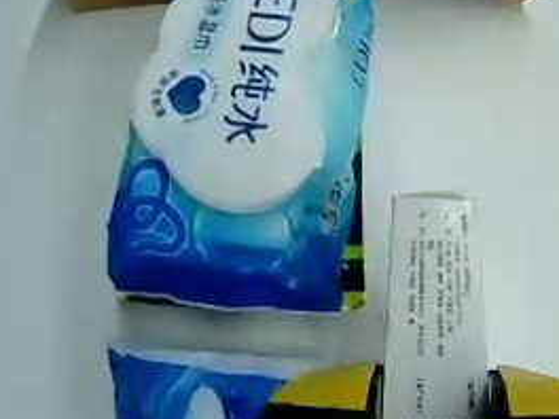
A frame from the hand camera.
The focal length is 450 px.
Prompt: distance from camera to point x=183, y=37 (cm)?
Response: The depth of point x=183, y=37 is 16.4 centimetres.

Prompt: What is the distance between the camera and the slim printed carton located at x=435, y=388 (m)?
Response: The camera sees the slim printed carton located at x=435, y=388 at a depth of 0.097 metres.

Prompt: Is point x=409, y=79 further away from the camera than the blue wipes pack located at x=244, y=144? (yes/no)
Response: yes

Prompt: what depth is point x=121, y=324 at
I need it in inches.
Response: Along the camera's viewing axis, point x=121, y=324 is 8.1 inches out.

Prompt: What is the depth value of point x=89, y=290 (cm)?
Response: In camera coordinates, point x=89, y=290 has a depth of 21.0 centimetres.

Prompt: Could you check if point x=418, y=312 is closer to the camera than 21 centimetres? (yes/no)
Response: yes

